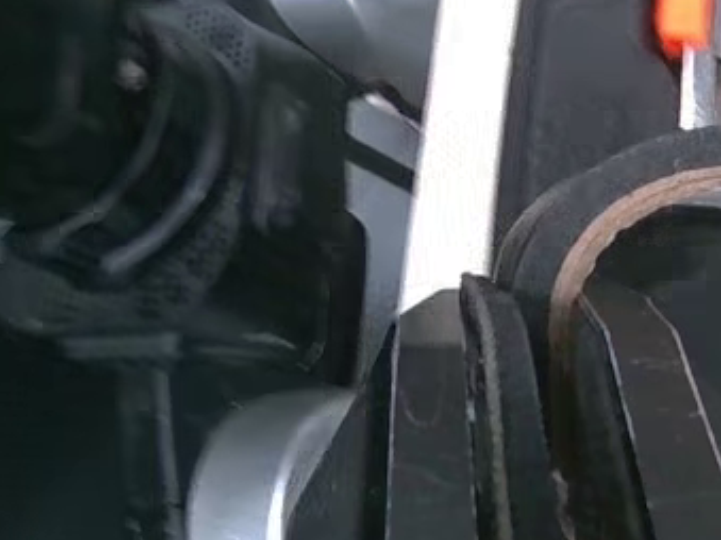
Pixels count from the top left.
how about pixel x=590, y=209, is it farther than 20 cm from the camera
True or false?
false
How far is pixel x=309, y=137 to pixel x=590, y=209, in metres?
0.230 m
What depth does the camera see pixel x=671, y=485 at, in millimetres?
62 mm
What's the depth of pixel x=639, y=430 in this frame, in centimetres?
6.6 cm
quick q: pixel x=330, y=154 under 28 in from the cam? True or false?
true
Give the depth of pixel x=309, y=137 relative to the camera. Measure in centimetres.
31.1 cm
